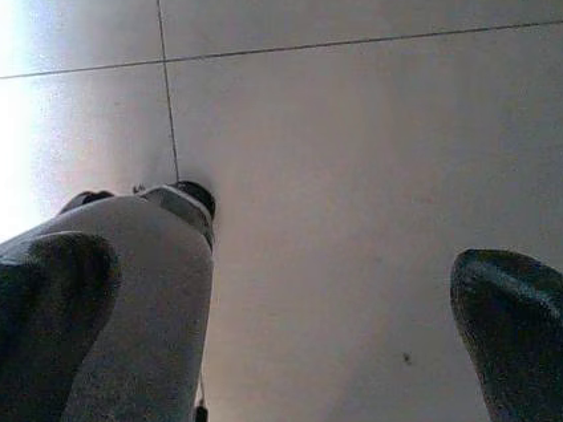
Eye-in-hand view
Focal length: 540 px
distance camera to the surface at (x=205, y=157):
0.589 m
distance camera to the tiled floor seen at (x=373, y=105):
0.602 m
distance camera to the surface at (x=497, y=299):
0.085 m
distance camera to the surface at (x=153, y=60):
0.573 m
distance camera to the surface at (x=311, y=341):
0.629 m
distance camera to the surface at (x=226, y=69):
0.581 m
